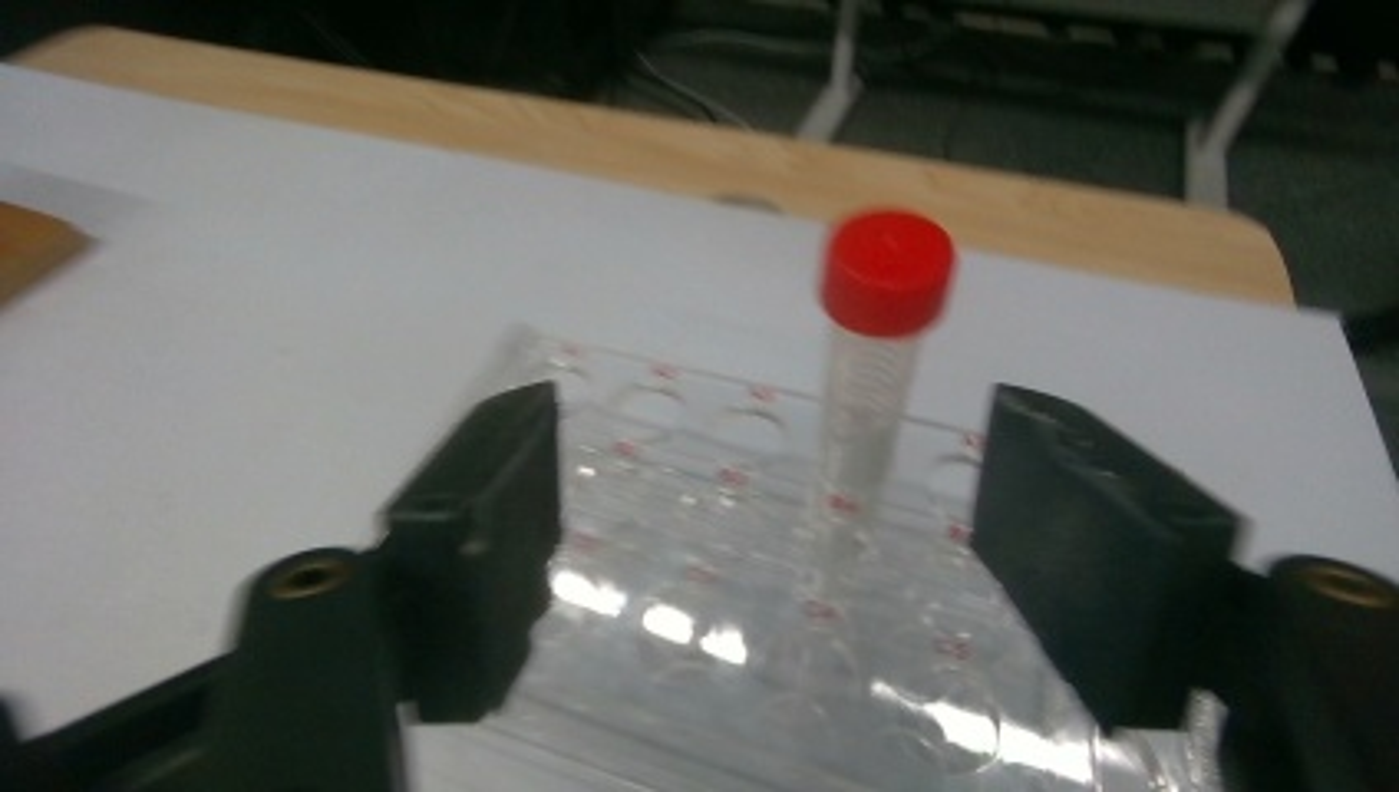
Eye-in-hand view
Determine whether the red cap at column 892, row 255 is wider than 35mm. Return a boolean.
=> false
